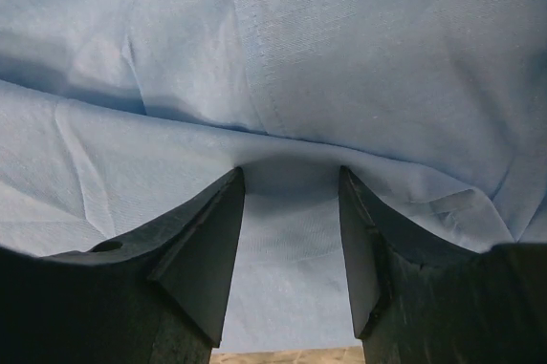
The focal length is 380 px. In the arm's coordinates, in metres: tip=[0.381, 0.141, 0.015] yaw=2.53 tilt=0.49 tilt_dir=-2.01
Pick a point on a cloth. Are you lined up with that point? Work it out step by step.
Cloth: at (177, 44)
Going straight down, the gripper lands at: (289, 179)
Offset right in the image ≈ -0.039 m
Offset up in the image ≈ 0.052 m
Image right, in the arm's axes = (cos(yaw), sin(yaw)) = (cos(2.53), sin(2.53)) = (-0.819, 0.574)
Image up, in the arm's axes = (-sin(yaw), cos(yaw)) = (-0.574, -0.819)
Move = offset right × image right + offset up × image up = -0.039 × (-0.819, 0.574) + 0.052 × (-0.574, -0.819) = (0.002, -0.065) m
Goal = tip + move = (0.381, 0.141) + (0.002, -0.065) = (0.383, 0.076) m
Length of the move = √(0.002² + (-0.065)²) = 0.065 m
Lined up (within 0.02 m)? 0.065 ≥ 0.02, so no
